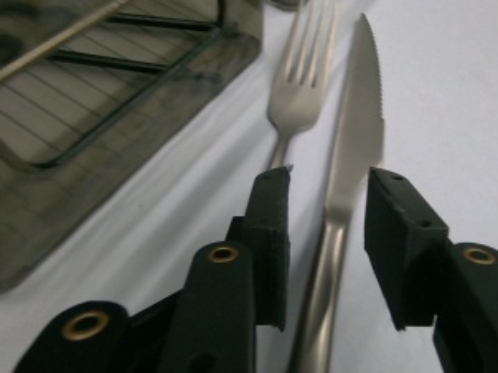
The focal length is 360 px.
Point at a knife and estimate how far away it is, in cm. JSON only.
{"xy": [358, 144], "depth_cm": 15.6}
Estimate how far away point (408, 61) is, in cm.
18.7
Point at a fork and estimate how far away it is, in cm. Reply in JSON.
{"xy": [300, 83], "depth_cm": 17.3}
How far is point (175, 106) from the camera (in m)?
0.140
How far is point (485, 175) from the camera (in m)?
0.157
